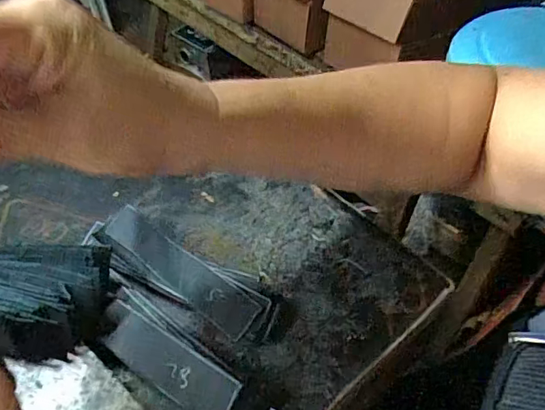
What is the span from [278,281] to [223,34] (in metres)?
0.994

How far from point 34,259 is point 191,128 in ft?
0.452

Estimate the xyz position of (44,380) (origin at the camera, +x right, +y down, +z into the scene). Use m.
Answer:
(-0.119, 0.092, 0.271)

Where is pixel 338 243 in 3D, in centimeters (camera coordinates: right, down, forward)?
(4.6, 2.7, 36.0)

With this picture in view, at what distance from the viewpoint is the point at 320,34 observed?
98.0 cm

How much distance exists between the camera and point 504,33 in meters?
0.673

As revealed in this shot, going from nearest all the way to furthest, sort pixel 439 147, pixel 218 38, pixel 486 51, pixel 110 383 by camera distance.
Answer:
pixel 110 383 → pixel 439 147 → pixel 486 51 → pixel 218 38

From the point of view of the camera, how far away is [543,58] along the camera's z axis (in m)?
0.640

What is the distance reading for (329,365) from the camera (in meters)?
0.299

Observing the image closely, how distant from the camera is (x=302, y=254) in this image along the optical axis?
35.2cm

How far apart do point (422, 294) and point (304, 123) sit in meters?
0.147

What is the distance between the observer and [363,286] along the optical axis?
1.102ft

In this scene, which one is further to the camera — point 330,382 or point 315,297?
point 315,297

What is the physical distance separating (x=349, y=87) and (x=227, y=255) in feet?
0.455

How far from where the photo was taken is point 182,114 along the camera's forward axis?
0.717 feet

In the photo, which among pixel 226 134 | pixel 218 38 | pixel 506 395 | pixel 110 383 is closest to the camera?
pixel 226 134

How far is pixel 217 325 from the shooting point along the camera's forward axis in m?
0.307

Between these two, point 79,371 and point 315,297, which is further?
point 315,297

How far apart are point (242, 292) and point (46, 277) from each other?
0.364 feet

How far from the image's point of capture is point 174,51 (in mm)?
1485

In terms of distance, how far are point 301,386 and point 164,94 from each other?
0.176 metres

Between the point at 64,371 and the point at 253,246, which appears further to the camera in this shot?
the point at 253,246

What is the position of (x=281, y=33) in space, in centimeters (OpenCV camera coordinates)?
(1.8, -35.8, 108.5)
